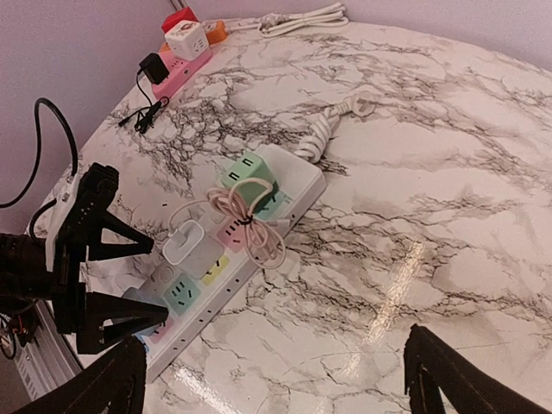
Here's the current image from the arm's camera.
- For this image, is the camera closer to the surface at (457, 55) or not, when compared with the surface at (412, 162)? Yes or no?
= No.
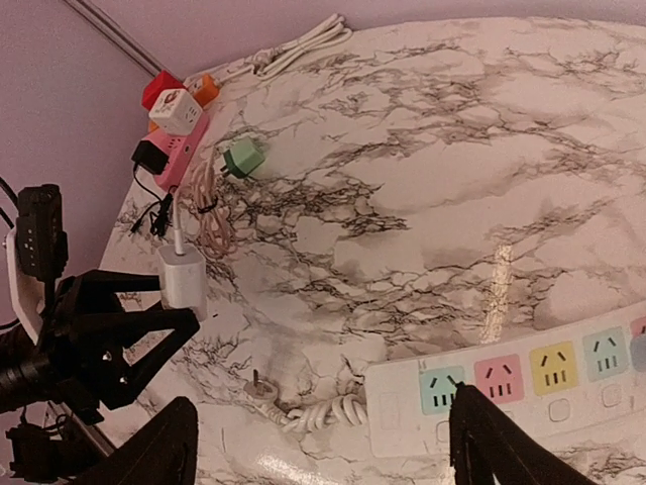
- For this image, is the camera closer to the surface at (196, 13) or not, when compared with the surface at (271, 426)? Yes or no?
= No.
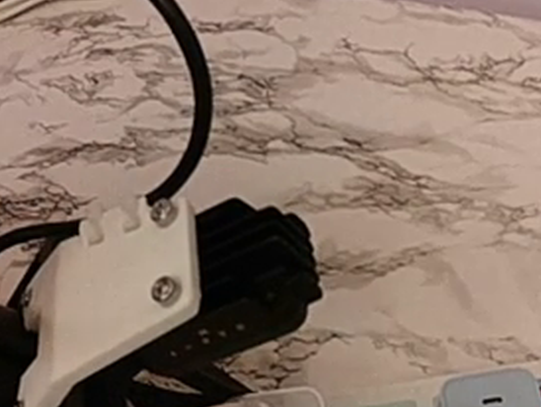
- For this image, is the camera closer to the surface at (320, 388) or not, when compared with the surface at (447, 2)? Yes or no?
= Yes.
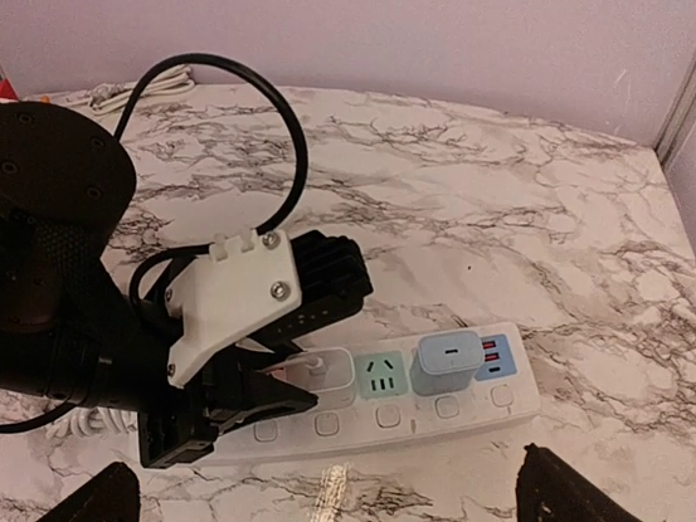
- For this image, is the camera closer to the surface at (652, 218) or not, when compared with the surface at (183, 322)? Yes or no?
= No.
